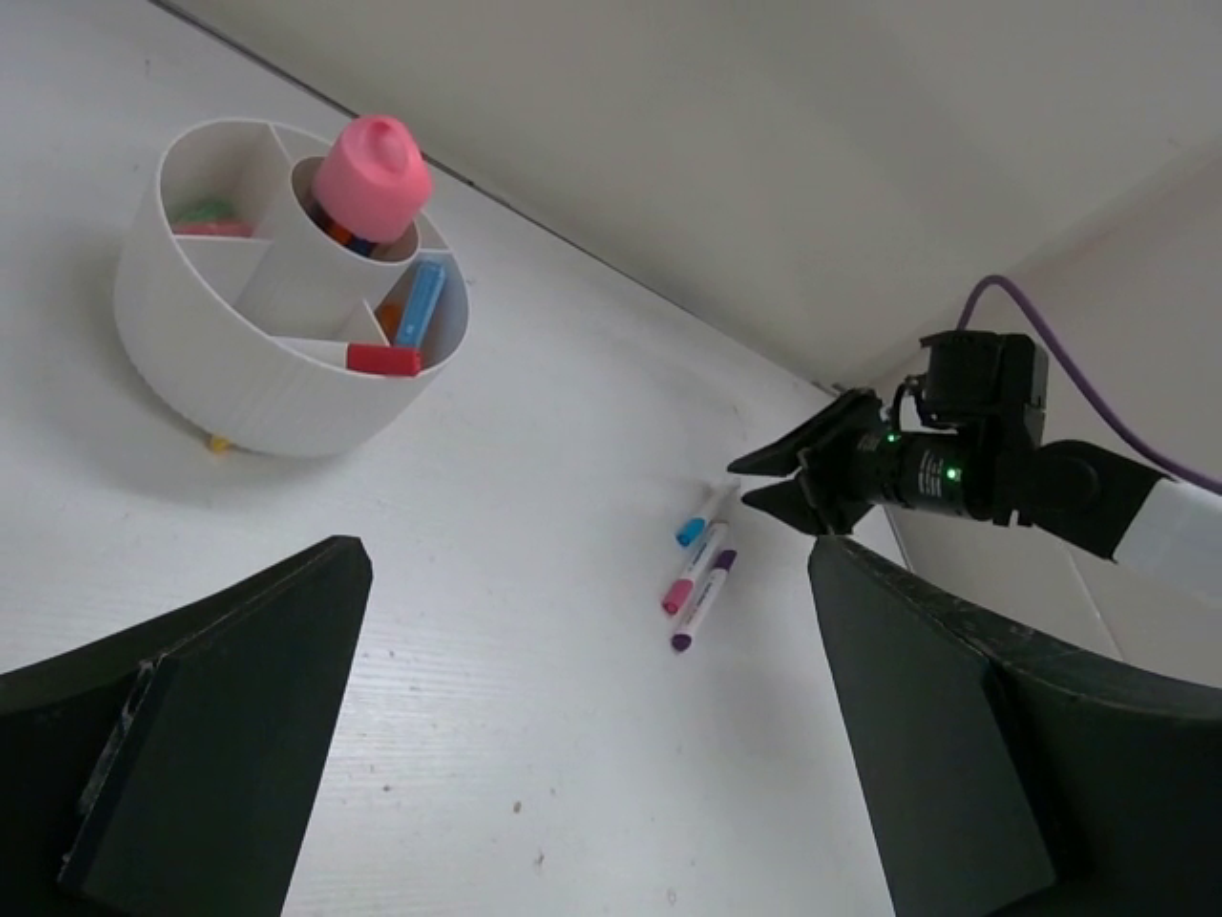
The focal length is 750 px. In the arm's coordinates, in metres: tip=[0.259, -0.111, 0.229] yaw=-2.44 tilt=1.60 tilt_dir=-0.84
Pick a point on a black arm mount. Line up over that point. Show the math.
Black arm mount: at (986, 467)
Spot straight below the gripper: (212, 818)
Gap right in the image ≈ 0.324 m
Gap up in the image ≈ 0.220 m
Image right, in the arm's axes = (cos(yaw), sin(yaw)) = (cos(-2.44), sin(-2.44)) = (-0.764, -0.645)
Image up, in the arm's axes = (-sin(yaw), cos(yaw)) = (0.645, -0.764)
Move = gap right × image right + gap up × image up = 0.324 × (-0.764, -0.645) + 0.220 × (0.645, -0.764) = (-0.106, -0.377) m
New position = tip + move = (0.259, -0.111) + (-0.106, -0.377) = (0.153, -0.488) m
Distance to move = √((-0.106)² + (-0.377)²) = 0.392 m
Lined up already (within 0.02 m)? 0.392 ≥ 0.02, so no
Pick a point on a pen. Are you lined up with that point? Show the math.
Pen: at (694, 616)
Spot straight below the gripper: (212, 818)
Gap right in the image ≈ 0.266 m
Gap up in the image ≈ 0.184 m
Image right, in the arm's axes = (cos(yaw), sin(yaw)) = (cos(-2.44), sin(-2.44)) = (-0.764, -0.645)
Image up, in the arm's axes = (-sin(yaw), cos(yaw)) = (0.645, -0.764)
Move = gap right × image right + gap up × image up = 0.266 × (-0.764, -0.645) + 0.184 × (0.645, -0.764) = (-0.085, -0.312) m
New position = tip + move = (0.259, -0.111) + (-0.085, -0.312) = (0.174, -0.423) m
Distance to move = √((-0.085)² + (-0.312)²) = 0.323 m
Lined up (within 0.02 m)? 0.323 ≥ 0.02, so no
